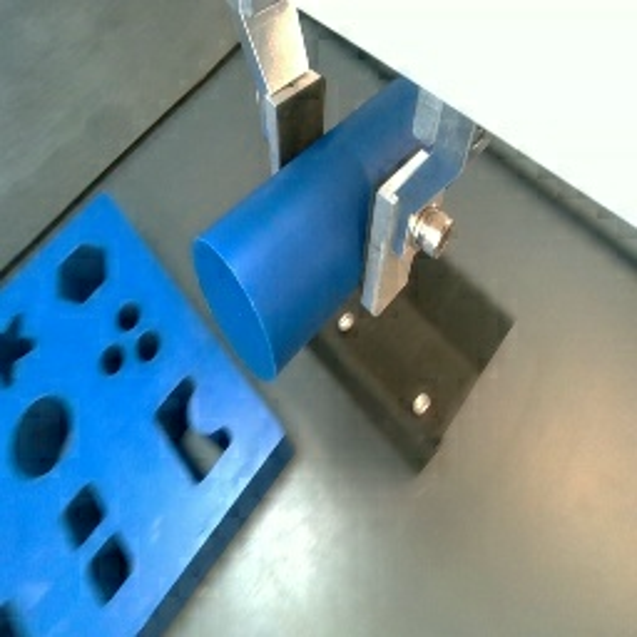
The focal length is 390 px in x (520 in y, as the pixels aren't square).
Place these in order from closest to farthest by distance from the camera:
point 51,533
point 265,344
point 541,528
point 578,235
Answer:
point 265,344 < point 51,533 < point 541,528 < point 578,235

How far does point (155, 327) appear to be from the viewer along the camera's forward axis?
0.936 feet

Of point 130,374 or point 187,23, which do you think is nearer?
point 130,374

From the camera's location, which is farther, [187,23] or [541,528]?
[187,23]

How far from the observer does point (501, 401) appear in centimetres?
29.5

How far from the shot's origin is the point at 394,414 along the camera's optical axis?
0.291 metres

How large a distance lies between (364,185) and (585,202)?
299mm

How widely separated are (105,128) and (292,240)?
36.6cm

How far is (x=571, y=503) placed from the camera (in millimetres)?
268

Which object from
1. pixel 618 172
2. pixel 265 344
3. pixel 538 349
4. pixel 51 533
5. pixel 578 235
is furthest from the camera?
pixel 578 235

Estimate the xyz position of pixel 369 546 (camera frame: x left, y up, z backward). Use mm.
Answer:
(-41, -118, -272)

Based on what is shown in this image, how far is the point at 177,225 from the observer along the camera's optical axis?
1.230 feet

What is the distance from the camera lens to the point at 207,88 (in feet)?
1.416

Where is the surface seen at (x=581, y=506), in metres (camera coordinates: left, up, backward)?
(-0.187, -0.096, -0.268)

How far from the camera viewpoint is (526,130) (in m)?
0.069

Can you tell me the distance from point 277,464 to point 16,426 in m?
0.185

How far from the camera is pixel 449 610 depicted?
255 mm

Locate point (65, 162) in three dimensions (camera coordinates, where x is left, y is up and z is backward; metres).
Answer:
(0.241, 0.117, -0.380)

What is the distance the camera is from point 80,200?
1.297 ft

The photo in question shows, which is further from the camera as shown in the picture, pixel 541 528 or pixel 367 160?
pixel 541 528

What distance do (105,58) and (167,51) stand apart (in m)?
0.061

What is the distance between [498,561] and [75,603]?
0.885 ft

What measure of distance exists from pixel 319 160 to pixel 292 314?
41 mm
